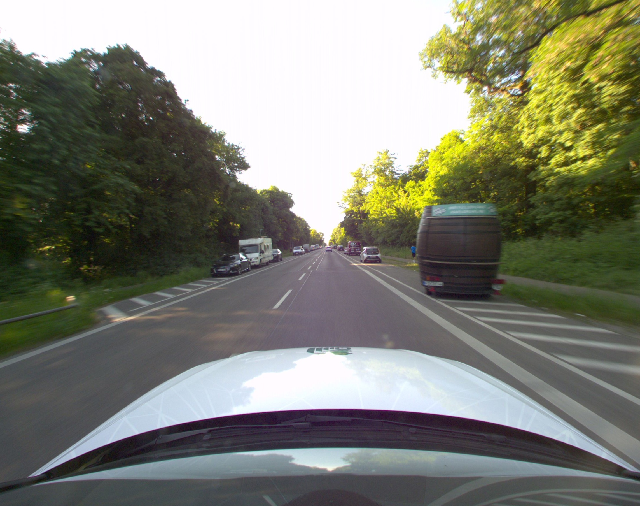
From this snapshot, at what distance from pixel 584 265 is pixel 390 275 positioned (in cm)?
727

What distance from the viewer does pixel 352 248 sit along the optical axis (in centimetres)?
4359

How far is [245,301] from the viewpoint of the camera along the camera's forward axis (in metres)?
8.07

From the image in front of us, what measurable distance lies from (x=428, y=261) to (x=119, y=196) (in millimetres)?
15431

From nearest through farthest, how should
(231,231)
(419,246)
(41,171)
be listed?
(419,246) < (41,171) < (231,231)

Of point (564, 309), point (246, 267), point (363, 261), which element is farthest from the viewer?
point (363, 261)

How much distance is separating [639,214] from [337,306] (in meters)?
11.5

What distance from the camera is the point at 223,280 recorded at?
15.0 m

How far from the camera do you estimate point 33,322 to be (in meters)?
5.71

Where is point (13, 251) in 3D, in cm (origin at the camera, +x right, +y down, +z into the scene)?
(-1406, -9, 1276)

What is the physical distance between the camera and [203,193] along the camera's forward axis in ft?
60.9

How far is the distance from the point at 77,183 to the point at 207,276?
8759mm

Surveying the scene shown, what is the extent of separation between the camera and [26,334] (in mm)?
5103

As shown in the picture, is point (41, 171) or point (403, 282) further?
point (41, 171)

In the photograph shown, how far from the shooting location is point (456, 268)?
7.32 m

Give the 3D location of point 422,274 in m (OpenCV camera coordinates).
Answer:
(3.15, 0.66, 8.31)

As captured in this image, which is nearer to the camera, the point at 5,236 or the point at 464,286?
the point at 464,286

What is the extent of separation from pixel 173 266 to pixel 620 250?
81.1ft

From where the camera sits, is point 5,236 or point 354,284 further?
point 5,236

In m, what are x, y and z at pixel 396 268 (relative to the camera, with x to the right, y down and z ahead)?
(5.05, 0.97, 17.89)

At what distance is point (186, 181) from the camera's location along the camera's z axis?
1771 cm

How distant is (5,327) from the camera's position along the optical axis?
210 inches

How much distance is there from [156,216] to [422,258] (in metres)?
15.7
